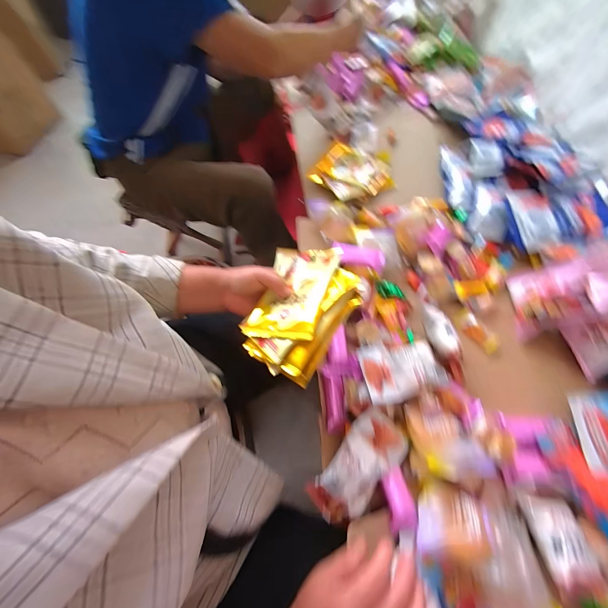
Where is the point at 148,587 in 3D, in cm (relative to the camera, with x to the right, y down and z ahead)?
(-11.4, 20.7, 20.2)

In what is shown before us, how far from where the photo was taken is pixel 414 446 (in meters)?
0.38

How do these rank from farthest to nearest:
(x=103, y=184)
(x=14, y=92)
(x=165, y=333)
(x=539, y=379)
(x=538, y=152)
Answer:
(x=103, y=184) > (x=14, y=92) > (x=538, y=152) > (x=539, y=379) > (x=165, y=333)

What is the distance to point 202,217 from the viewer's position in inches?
31.90

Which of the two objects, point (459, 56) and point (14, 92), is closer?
point (459, 56)

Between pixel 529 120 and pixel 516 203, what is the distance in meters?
0.27

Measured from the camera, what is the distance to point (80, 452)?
0.21 m

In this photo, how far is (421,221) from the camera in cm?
58.8

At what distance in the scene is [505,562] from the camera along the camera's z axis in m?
0.32

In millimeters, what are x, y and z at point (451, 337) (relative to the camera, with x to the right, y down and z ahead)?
(221, 50, 414)

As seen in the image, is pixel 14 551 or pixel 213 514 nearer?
pixel 14 551

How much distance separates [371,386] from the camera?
0.40 meters

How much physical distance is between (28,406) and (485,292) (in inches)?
24.30

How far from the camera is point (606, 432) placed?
1.280 feet

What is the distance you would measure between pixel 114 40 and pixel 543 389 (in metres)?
1.26

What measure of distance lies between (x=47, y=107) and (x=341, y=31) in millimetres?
1686

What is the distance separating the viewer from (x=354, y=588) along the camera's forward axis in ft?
0.87

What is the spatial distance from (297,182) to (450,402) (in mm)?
899

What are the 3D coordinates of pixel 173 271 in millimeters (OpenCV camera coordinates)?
(-191, -47, 403)

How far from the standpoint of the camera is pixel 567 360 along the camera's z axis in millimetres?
448

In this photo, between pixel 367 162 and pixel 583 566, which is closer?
pixel 583 566

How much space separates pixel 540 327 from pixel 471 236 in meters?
0.21

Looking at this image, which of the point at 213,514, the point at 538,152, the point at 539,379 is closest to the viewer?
the point at 213,514
